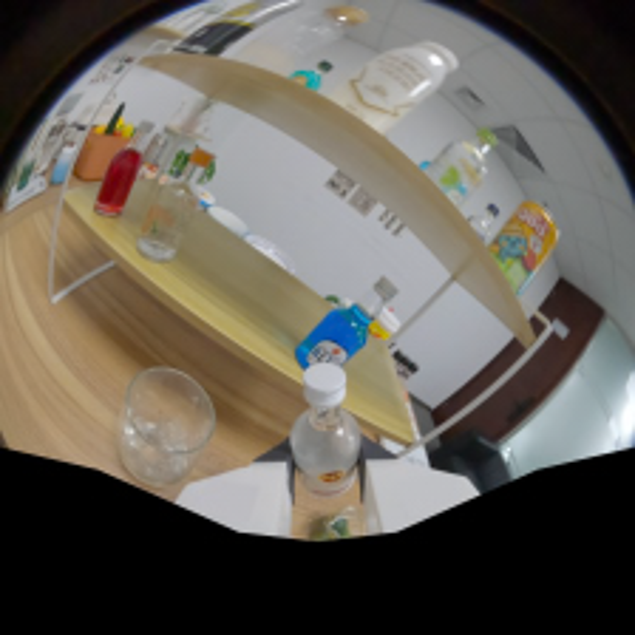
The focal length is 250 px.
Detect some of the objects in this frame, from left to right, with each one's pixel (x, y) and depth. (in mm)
clear drinking glass: [165, 420]; 182 mm
clear glass bottle: [174, 205]; 146 mm
wooden shelf: [216, 282]; 213 mm
wooden shelf: [301, 114]; 130 mm
blue bottle: [341, 333]; 189 mm
clear glass bottle: [457, 168]; 128 mm
clear glass bottle: [483, 222]; 237 mm

